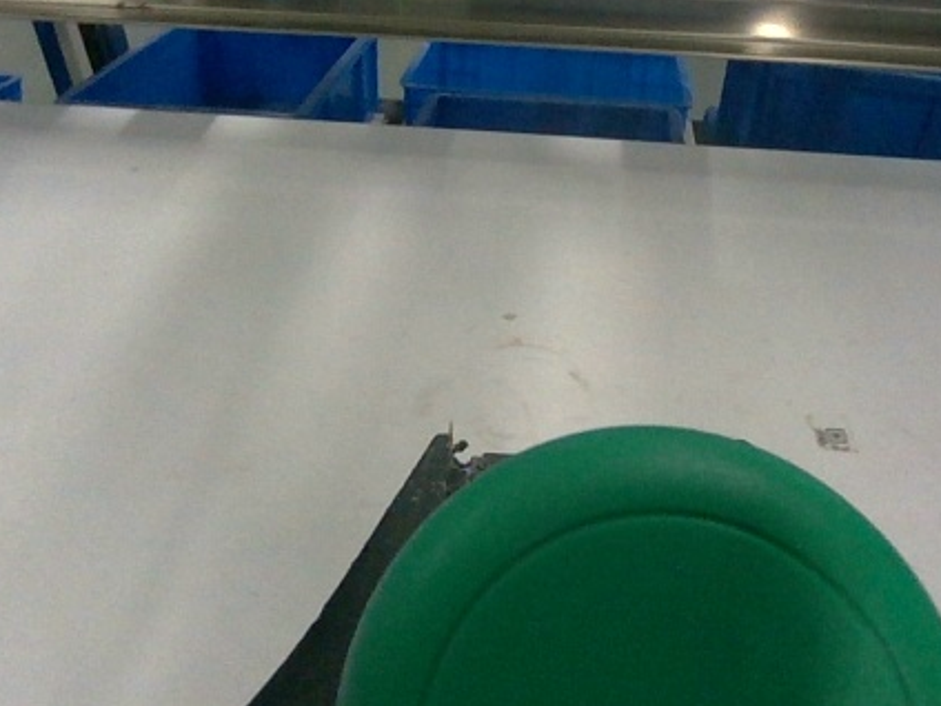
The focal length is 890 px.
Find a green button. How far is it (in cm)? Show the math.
Location: (658, 613)
Endpoints: (369, 602), (933, 602)
Span in the image = 933 − 369 = 564 px
Real span ≈ 4.6 cm
Depth = focal length × real span / span in the image = 890 × 4.6 / 564 = 7.3 cm
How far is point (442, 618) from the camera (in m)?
0.07
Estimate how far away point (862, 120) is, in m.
0.82
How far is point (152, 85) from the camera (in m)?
1.46
